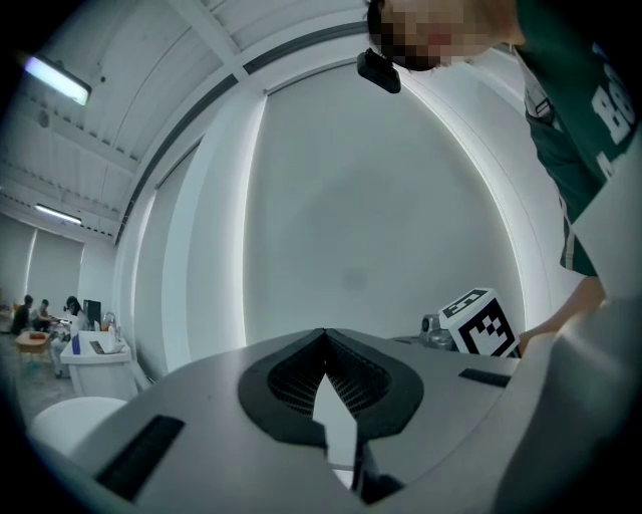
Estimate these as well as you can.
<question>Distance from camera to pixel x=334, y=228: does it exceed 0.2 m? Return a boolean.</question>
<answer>True</answer>
